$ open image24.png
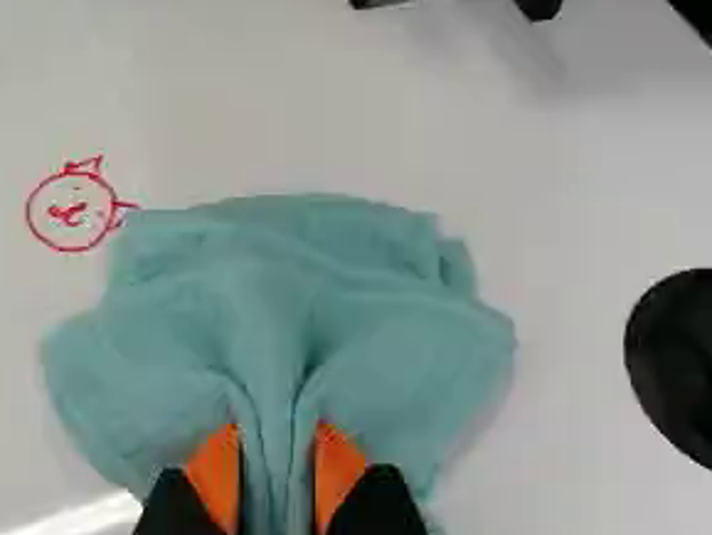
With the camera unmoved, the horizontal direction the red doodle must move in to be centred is right.
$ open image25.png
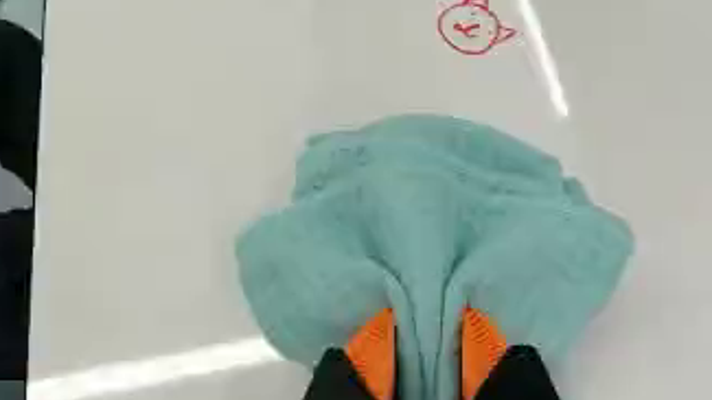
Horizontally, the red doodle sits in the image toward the right.
